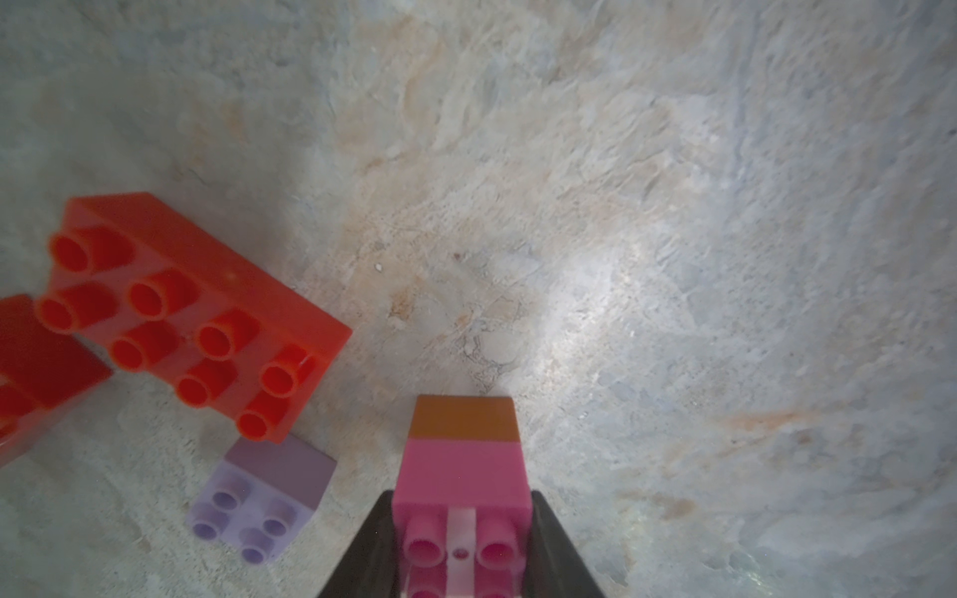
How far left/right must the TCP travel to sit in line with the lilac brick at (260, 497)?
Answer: The lateral shift required before the jaws line up with the lilac brick at (260, 497) is 5.9 centimeters left.
